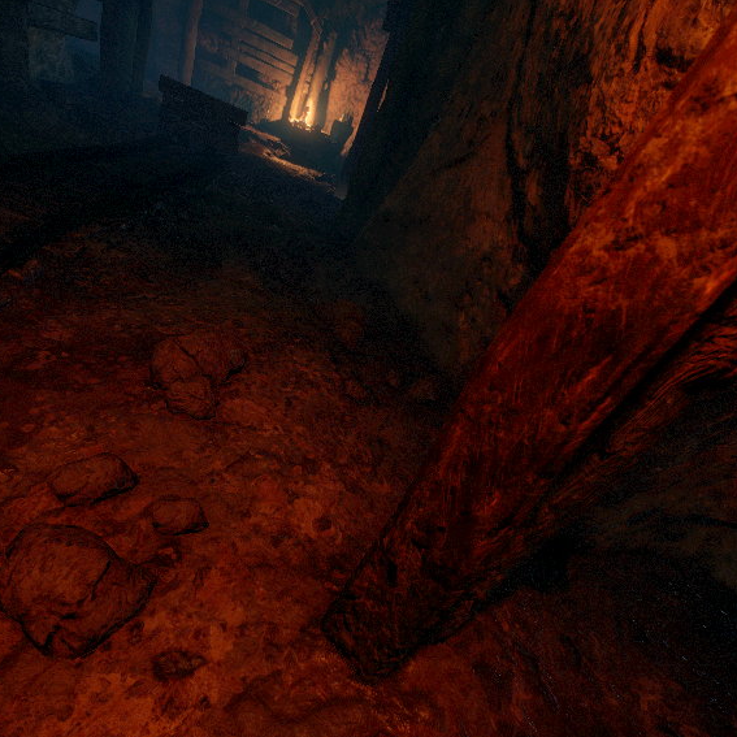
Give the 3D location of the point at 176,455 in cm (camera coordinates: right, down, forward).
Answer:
(-82, 37, 174)

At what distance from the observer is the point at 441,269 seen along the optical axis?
362 centimetres

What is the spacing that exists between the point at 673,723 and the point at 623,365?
77.7 inches

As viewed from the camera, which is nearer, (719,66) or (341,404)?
(719,66)

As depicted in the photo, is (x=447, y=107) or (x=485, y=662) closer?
(x=485, y=662)

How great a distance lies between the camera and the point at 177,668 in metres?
1.19

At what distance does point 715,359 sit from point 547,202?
77.3 inches

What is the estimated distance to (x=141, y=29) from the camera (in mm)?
7612

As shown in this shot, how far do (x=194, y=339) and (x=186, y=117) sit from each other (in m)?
5.46

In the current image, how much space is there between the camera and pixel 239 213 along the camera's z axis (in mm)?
4892

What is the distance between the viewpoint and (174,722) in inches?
43.3

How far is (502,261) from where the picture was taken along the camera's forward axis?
2940 mm

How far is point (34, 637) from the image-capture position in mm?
1100

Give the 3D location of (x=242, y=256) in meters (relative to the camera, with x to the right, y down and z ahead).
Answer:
(-1.17, -1.03, 3.81)

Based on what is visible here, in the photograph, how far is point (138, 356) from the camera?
2.06m

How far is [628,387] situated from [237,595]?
53.7 inches

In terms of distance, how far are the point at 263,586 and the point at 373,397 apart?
1.43 m

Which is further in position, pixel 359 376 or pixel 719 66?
pixel 359 376

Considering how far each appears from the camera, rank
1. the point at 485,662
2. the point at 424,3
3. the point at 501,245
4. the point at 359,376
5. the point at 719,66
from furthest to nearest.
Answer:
the point at 424,3, the point at 501,245, the point at 359,376, the point at 485,662, the point at 719,66

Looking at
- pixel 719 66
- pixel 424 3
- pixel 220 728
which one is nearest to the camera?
pixel 719 66

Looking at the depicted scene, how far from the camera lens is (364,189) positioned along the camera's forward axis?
18.0ft

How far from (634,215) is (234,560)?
1.57 meters

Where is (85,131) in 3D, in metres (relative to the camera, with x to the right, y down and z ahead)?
(-3.40, -2.83, 4.90)
